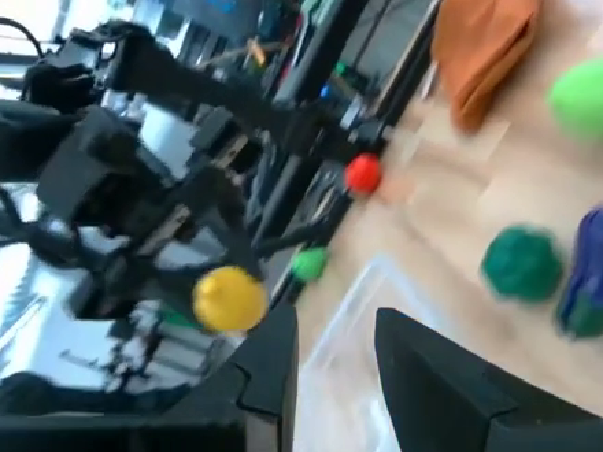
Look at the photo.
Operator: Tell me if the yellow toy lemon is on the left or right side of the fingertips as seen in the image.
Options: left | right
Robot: left
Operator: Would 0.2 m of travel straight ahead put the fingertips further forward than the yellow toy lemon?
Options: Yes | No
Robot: Yes
